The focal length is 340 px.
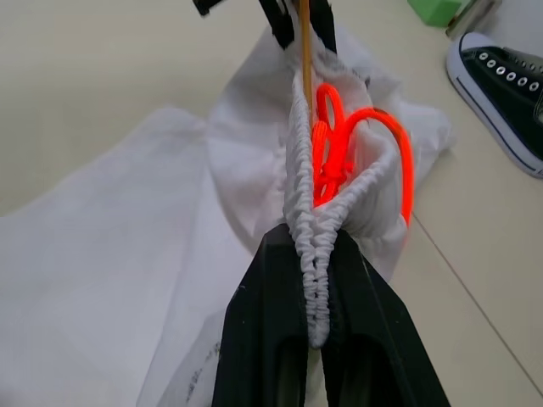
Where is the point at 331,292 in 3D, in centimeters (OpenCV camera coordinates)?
(1.2, 1.7, 6.3)

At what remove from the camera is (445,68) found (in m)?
0.533

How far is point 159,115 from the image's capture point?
1.067 feet

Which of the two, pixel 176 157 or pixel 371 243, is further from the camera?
pixel 176 157

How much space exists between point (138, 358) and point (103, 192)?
13.3 centimetres

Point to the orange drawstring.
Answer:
(337, 149)

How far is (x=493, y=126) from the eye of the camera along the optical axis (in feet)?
1.500

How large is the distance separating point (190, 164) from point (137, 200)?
54 mm

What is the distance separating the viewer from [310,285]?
0.211 feet

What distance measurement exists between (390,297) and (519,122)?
19.84 inches

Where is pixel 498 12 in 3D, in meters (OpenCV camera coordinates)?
(0.396, -0.328, 0.566)

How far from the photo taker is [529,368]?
0.277 m

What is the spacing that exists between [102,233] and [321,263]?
8.90 inches

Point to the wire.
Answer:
(304, 52)

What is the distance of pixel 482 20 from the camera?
573 mm

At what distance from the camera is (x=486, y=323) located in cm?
29.2

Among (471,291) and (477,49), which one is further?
(477,49)

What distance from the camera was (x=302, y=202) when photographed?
0.242ft

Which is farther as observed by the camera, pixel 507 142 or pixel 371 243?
pixel 507 142

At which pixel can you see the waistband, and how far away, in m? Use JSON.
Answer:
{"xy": [309, 245], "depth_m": 0.068}
